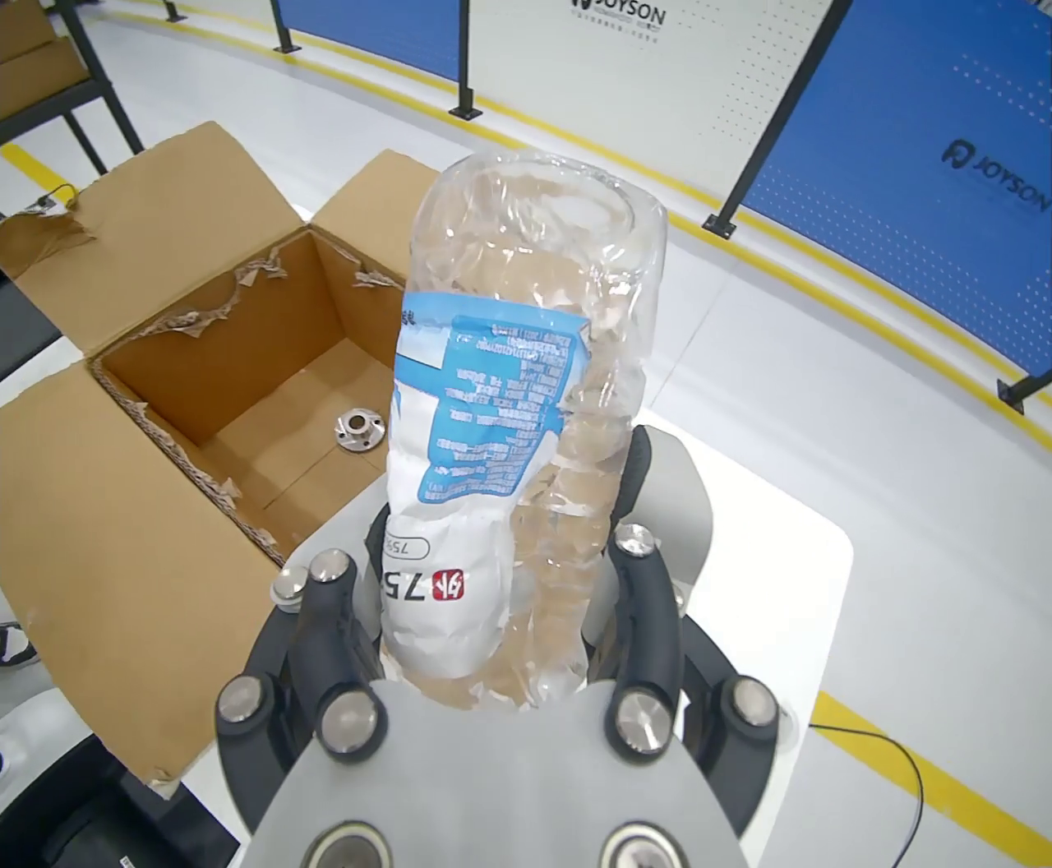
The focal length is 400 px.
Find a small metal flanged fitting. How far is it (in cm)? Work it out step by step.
Pixel: (359, 429)
Edge pixels: (359, 408), (359, 451)
Apparent size = 451 - 408 = 43 px
Real size ~ 5.0 cm
Depth = focal length * real size / apparent size = 400 * 5.0 / 43 = 46.5 cm
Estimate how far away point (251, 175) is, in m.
0.355
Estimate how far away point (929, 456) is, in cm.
129.7
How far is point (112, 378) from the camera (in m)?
0.301
